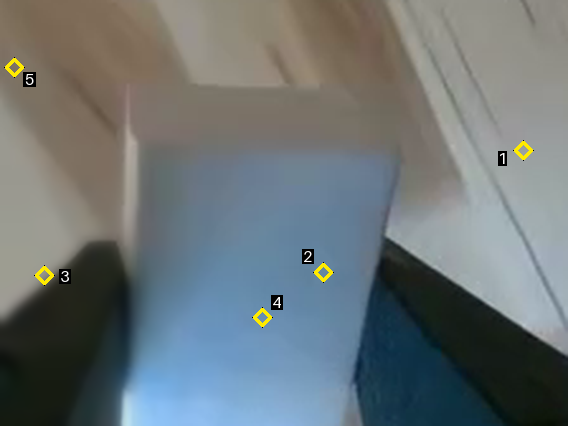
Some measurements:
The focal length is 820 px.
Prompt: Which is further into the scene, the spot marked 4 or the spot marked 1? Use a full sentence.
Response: Between the spot marked 4 and the spot marked 1, the greater distance from the camera belongs to the spot marked 1.

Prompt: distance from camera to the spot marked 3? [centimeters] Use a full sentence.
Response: The spot marked 3 appears at a camera distance of 19.9 cm.

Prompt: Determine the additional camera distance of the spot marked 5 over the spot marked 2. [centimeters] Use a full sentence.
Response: The depth of the spot marked 5 exceeds that of the spot marked 2 by 8.3 cm.

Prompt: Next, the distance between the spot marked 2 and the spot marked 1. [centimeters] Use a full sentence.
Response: The spot marked 2 and the spot marked 1 sit about 9.9 cm from each other.

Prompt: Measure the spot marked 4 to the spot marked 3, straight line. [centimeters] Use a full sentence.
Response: The distance from the spot marked 4 to the spot marked 3 is 11.5 cm.

